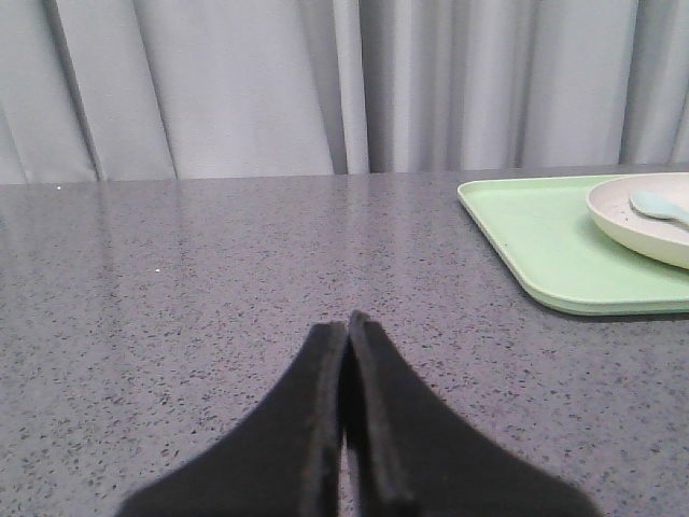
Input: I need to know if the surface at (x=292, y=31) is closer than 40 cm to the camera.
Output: no
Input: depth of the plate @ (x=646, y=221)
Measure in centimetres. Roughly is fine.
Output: approx. 44 cm
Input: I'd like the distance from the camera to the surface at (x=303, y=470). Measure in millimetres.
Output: approx. 63 mm
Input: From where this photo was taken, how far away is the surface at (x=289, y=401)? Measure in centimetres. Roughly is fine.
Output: approx. 8 cm
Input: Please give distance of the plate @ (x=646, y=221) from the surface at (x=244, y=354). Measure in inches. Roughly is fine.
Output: approx. 14 in
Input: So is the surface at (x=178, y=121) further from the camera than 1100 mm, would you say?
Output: no
